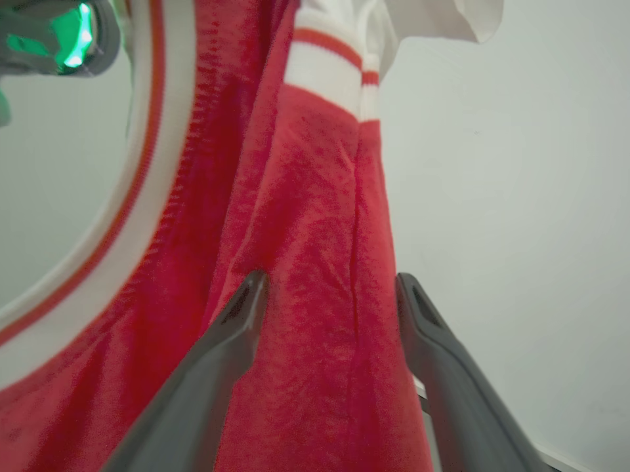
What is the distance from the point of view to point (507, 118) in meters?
0.477

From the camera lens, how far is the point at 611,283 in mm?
426

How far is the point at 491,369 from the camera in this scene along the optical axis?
580mm

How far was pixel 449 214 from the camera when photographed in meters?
0.574

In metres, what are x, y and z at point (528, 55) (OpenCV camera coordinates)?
(0.300, -0.256, 0.443)

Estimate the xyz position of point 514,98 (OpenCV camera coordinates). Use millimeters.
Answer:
(295, -204, 465)

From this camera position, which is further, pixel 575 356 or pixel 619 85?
pixel 575 356

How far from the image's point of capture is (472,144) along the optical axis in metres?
0.519

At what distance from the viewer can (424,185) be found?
1.947 ft

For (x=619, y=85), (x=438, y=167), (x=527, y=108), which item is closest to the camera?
(x=619, y=85)

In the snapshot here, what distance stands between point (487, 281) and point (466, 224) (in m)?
0.110

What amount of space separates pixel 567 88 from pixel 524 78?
0.193ft

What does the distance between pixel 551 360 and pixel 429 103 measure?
1.617 feet

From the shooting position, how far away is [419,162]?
58.9cm

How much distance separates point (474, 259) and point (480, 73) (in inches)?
11.89

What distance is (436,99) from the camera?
0.544m

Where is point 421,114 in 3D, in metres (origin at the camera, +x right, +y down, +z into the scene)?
(0.186, -0.214, 0.568)

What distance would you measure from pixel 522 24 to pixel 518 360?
1.769ft

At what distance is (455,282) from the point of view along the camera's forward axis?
0.593m

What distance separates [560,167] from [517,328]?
11.00 inches

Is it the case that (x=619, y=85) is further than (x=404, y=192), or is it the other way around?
(x=404, y=192)

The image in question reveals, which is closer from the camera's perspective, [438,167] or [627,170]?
[627,170]

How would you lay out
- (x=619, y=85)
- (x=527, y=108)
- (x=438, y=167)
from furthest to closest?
(x=438, y=167) → (x=527, y=108) → (x=619, y=85)
